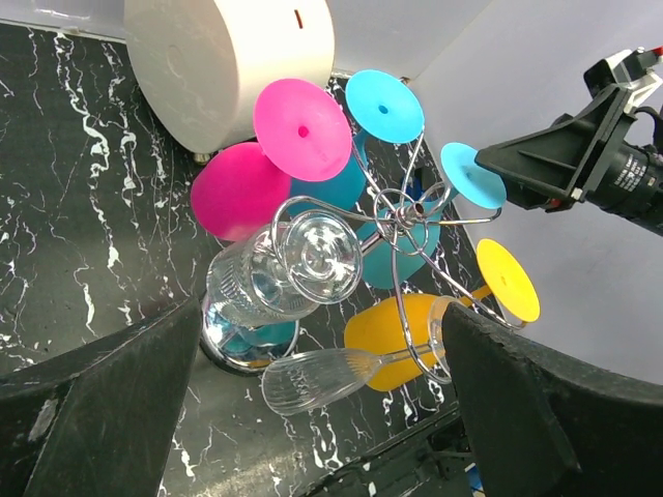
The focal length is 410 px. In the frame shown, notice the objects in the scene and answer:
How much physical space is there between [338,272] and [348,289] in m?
0.011

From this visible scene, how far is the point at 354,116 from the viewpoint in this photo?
12.64 inches

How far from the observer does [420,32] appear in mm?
897

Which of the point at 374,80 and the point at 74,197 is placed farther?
the point at 74,197

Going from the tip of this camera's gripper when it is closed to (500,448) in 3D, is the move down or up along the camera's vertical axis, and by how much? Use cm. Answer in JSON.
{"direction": "down", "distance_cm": 2.9}

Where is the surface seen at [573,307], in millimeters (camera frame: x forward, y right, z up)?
(793, 492, -110)

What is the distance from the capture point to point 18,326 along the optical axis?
424 millimetres

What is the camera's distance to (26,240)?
1.505 ft

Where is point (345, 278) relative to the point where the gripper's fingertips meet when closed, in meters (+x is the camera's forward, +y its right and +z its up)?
(0.092, 0.015, 0.003)

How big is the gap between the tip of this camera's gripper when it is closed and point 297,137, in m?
0.162

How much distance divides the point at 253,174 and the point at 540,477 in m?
0.296

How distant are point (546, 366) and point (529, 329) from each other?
89.1 cm

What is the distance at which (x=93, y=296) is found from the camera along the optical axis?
473 mm

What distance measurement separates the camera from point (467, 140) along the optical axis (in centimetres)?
94.4

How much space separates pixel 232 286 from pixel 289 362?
14.0 cm

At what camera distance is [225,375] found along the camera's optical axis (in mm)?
518

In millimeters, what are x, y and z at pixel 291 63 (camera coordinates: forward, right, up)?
(492, -39, 229)

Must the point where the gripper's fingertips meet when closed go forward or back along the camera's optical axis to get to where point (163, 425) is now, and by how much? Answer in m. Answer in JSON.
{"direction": "back", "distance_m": 0.035}

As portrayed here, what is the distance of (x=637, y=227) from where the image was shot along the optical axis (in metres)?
0.693

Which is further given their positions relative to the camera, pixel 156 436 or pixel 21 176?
pixel 21 176

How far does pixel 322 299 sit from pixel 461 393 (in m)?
0.111

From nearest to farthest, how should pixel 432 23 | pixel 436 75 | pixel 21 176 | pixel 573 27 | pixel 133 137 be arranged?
pixel 21 176
pixel 133 137
pixel 573 27
pixel 432 23
pixel 436 75

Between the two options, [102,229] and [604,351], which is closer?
[102,229]

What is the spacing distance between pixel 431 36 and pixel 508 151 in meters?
0.704

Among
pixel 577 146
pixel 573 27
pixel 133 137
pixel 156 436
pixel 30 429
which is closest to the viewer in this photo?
pixel 30 429

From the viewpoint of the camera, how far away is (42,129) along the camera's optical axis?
1.692 feet

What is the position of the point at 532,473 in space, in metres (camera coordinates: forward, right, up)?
(0.082, 0.043, -0.046)
